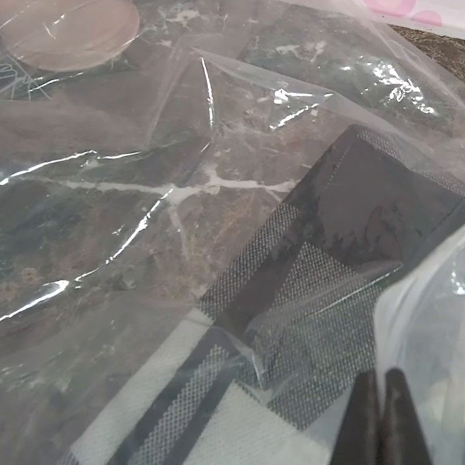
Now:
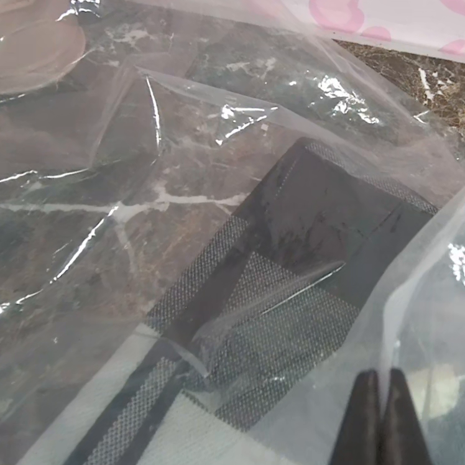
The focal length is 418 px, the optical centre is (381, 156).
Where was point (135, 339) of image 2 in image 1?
[188, 324]
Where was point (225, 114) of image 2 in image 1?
[278, 98]
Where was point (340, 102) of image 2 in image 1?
[395, 90]
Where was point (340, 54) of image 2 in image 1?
[394, 39]
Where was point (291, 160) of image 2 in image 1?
[343, 148]
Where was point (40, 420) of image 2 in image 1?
[97, 398]
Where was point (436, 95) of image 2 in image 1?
out of view
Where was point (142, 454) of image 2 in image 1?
[195, 439]
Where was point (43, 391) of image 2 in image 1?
[100, 369]
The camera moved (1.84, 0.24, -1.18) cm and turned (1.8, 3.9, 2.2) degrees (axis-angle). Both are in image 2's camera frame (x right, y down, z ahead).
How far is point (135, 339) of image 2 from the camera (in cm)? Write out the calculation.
In image 1: (188, 324)
Lens distortion: small, but non-square pixels can throw off triangulation
Depth ≈ 23.6 cm
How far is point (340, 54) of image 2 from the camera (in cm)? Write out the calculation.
In image 1: (394, 39)
Lens distortion: small, but non-square pixels can throw off triangulation
Depth ≈ 40.3 cm
